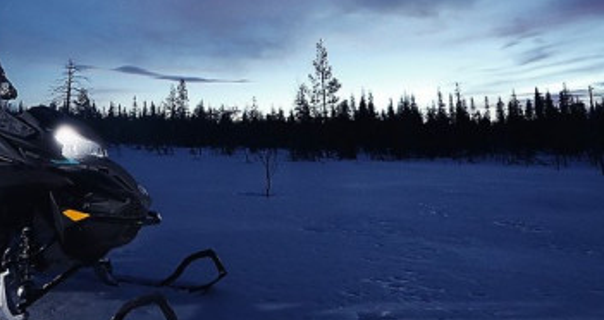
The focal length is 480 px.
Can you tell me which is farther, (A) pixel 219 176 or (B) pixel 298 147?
(B) pixel 298 147

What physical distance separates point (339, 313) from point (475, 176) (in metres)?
17.8

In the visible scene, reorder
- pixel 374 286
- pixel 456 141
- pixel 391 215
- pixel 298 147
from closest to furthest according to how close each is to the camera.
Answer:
pixel 374 286 < pixel 391 215 < pixel 298 147 < pixel 456 141

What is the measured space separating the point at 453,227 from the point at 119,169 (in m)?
5.84

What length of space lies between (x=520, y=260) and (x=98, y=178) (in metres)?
4.50

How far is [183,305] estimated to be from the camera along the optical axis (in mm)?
3250

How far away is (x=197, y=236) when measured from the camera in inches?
230

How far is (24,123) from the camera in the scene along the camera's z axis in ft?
8.25

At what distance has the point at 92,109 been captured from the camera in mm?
68416

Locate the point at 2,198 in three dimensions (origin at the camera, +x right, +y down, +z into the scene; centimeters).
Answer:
(-162, 21, 244)

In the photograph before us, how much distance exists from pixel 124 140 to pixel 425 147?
4487 cm

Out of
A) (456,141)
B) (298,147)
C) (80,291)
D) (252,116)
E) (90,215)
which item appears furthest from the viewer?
(252,116)

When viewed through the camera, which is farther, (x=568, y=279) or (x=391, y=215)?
(x=391, y=215)

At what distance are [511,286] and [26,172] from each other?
3816 mm

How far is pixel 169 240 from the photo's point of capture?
5.55m

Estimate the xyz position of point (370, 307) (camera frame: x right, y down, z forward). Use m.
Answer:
(0.45, 0.99, 3.50)

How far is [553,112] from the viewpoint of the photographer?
188ft

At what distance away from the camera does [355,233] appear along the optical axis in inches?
260

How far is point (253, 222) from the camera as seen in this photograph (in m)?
7.10

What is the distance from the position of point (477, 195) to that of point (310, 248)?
8.28 metres

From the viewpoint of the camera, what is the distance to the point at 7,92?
286cm

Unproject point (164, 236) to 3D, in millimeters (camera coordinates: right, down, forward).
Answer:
(-1680, 908, 5716)

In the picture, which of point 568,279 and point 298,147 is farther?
point 298,147
